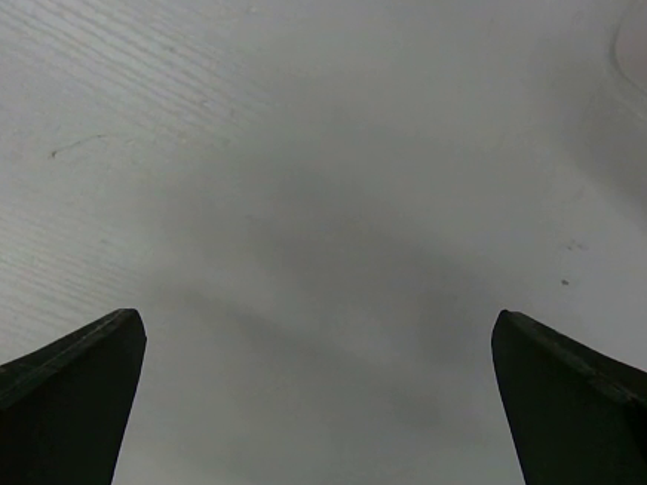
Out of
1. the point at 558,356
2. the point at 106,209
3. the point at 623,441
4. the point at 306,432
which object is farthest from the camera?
the point at 306,432

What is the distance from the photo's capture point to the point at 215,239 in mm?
228

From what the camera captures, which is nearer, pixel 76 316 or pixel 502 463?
pixel 76 316

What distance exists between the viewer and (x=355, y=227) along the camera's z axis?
9.36 inches

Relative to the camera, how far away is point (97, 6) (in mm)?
206

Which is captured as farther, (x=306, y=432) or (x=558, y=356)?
(x=306, y=432)

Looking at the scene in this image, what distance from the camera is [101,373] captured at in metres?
0.122

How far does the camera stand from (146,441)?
0.779 feet

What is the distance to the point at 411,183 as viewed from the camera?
0.783 feet

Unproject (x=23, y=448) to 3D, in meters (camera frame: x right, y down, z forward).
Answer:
(-0.047, 0.032, 0.090)

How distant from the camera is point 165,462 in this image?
240mm

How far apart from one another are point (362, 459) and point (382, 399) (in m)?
0.029

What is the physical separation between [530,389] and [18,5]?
0.204 metres

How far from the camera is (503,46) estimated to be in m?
0.236

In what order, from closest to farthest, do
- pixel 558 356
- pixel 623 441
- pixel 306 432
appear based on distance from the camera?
pixel 623 441 < pixel 558 356 < pixel 306 432

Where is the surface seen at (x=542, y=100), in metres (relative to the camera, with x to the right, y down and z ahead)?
(0.091, -0.059, 0.242)

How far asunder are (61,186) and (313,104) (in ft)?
0.326

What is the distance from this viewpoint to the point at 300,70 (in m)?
0.223

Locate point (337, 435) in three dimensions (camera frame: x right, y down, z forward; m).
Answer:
(0.006, 0.083, 0.253)

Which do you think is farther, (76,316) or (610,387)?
(76,316)

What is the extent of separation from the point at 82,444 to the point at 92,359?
0.053 feet

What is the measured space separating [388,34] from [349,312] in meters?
0.112

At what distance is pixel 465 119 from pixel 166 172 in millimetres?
120
